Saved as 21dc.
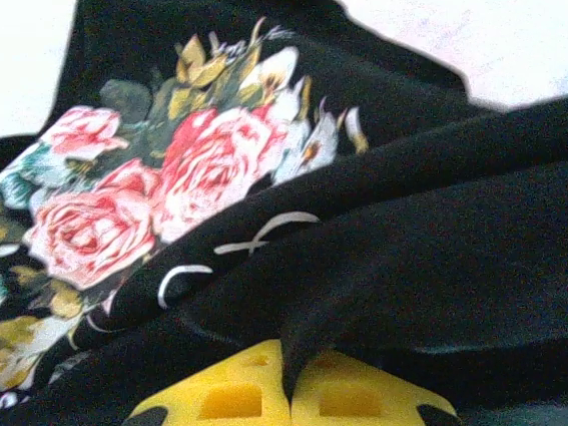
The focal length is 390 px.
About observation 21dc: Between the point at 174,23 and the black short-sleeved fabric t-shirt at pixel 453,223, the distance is 25.7 cm.
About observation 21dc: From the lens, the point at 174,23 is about 27.4 cm away.
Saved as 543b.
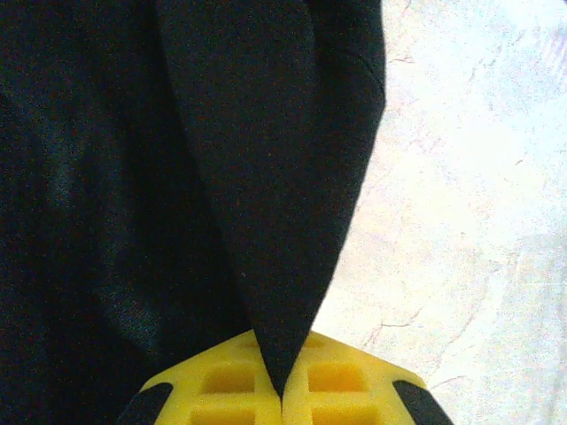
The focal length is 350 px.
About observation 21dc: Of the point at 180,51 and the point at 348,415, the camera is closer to the point at 348,415.
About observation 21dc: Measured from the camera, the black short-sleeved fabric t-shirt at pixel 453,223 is 8.7 cm away.
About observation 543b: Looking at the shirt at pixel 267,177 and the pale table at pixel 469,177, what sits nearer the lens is the shirt.
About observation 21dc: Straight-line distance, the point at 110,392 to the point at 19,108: 21.8 cm.
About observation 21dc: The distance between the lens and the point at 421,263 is 8.9 cm.
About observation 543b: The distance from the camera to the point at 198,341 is 10.7 cm.
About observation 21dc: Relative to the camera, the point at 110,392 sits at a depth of 12.8 cm.
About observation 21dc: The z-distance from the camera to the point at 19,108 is 25.9 cm.
